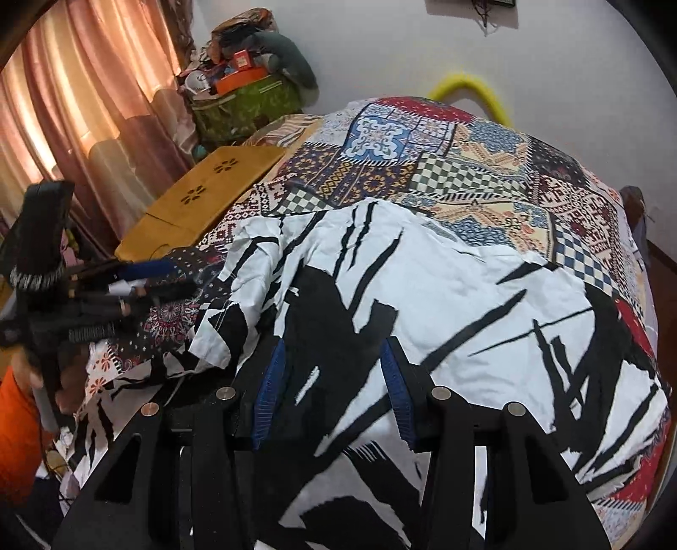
Q: When you look at this photo, can you tell me which of the two, the yellow curved tube located at (469, 89) or the green fabric bag located at (245, 106), is positioned farther away from the camera that took it? Answer in JSON.
A: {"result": "green fabric bag"}
Q: whether the patchwork bedspread located at (465, 169) is farther from the viewer than the flat wooden board located at (203, 199)
Answer in JSON.
A: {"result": false}
Q: Calculate the distance from the green fabric bag located at (245, 106) to the flat wooden board located at (203, 199). I need it in millimetres. Roughly is fine. Answer in JSON.
A: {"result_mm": 886}
Q: Say the depth of the spot at pixel (356, 94). I need it in millimetres. Roughly is fine. Answer in JSON.
A: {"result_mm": 1193}
